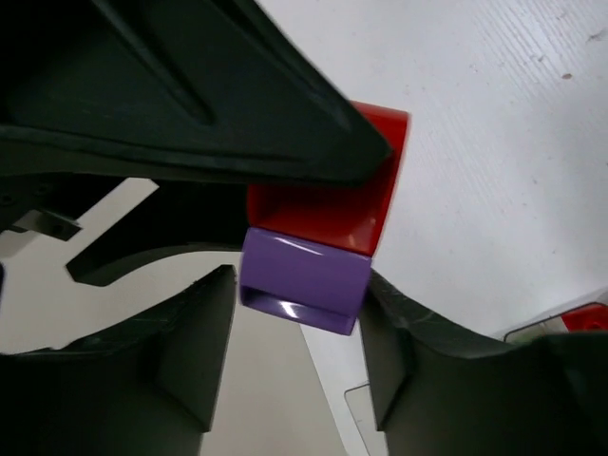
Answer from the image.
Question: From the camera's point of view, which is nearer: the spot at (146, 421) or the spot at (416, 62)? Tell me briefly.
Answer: the spot at (146, 421)

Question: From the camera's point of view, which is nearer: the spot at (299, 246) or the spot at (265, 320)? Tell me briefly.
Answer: the spot at (299, 246)

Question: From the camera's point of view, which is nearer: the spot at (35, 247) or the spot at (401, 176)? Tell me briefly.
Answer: the spot at (401, 176)

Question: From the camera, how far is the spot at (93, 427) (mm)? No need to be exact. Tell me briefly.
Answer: Roughly 60 millimeters from the viewpoint.

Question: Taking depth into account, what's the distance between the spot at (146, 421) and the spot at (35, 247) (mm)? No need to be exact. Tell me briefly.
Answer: Just about 528 millimeters.

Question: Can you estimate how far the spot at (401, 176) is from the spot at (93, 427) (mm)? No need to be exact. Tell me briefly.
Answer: Just about 386 millimeters.

